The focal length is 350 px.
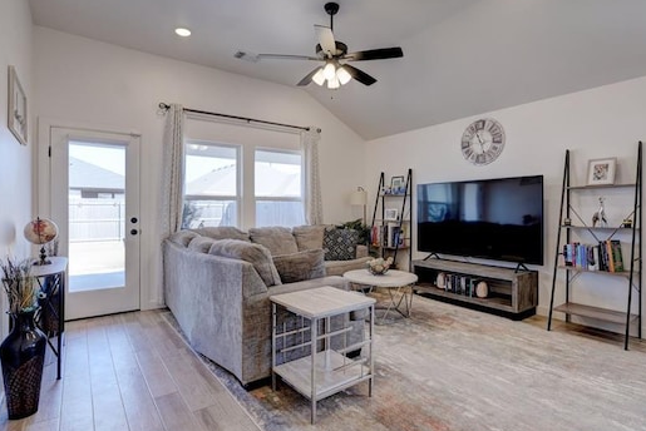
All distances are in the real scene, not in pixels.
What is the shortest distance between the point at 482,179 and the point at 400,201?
5.36ft

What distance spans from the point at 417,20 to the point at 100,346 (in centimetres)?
425

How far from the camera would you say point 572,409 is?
6.90ft

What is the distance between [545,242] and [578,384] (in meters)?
1.90

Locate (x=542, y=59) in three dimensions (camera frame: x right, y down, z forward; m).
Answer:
(2.24, -1.59, 3.45)

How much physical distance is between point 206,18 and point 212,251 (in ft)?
7.71

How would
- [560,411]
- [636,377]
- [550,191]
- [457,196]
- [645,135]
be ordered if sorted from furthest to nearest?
[457,196]
[550,191]
[645,135]
[636,377]
[560,411]

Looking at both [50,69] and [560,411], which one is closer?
[560,411]

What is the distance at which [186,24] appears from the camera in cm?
367

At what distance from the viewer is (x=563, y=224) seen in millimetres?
3639

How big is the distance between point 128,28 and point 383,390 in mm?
4252

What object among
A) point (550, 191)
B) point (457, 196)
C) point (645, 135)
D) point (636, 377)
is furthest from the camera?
point (457, 196)

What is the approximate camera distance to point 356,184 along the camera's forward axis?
6.36 m

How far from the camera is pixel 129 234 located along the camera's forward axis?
4.29m

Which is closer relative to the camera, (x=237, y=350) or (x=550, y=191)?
(x=237, y=350)

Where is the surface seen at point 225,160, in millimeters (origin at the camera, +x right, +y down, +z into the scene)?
(-1367, -773, 5036)

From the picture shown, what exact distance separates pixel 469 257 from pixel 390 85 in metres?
2.56

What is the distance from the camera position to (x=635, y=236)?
318 cm

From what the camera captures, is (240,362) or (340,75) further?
(340,75)

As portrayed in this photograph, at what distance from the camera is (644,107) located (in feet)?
10.4

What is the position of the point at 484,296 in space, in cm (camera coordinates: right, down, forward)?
(195, 97, 414)

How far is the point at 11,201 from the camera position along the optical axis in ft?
8.59

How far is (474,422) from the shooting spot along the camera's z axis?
1.99 m
